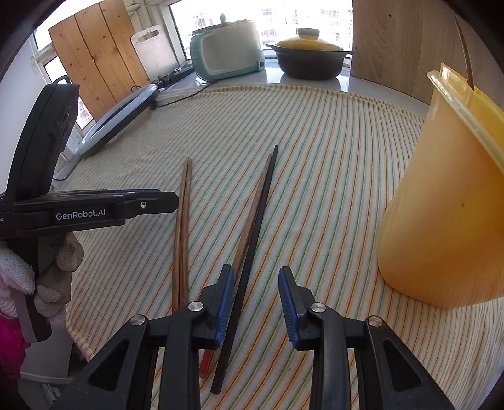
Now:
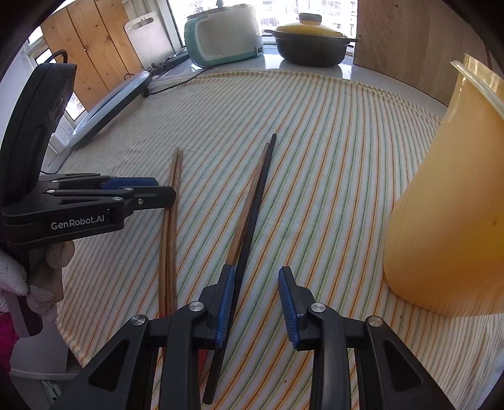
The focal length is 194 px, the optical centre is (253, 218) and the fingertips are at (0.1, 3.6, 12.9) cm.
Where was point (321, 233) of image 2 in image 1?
[320, 233]
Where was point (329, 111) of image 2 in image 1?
[327, 123]
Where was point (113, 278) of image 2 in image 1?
[126, 276]
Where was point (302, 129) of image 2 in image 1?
[302, 140]
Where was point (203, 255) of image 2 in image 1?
[214, 254]
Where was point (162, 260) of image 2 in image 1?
[175, 258]
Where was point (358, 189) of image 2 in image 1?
[353, 193]
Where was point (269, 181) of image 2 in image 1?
[272, 188]
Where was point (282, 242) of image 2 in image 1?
[284, 241]
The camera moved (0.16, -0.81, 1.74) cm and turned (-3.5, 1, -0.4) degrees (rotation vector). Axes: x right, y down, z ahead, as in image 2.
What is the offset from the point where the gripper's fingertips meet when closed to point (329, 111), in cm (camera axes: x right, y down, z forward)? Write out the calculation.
In image 1: (327, 123)
Lens distortion: too large to triangulate
Depth ≈ 20.3 cm
Right of the camera ≈ 9.5 cm
Down from the camera ≈ -13.3 cm
From the fingertips = (right, down, depth) - fingertips = (9.5, -13.3, 20.3) - (0.1, 3.6, 12.9) = (9.4, -16.9, 7.4) cm
Between the fingers? no
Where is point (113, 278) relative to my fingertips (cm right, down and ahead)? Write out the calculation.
In image 1: (126, 276)
Lens distortion: too large to triangulate
Depth ≈ 14.2 cm
Right of the camera ≈ -13.3 cm
Down from the camera ≈ 5.7 cm
From the fingertips = (right, down, depth) - fingertips = (-13.3, 5.7, 14.2) - (0.1, 3.6, 12.9) = (-13.4, 2.1, 1.3) cm
Between the fingers? no
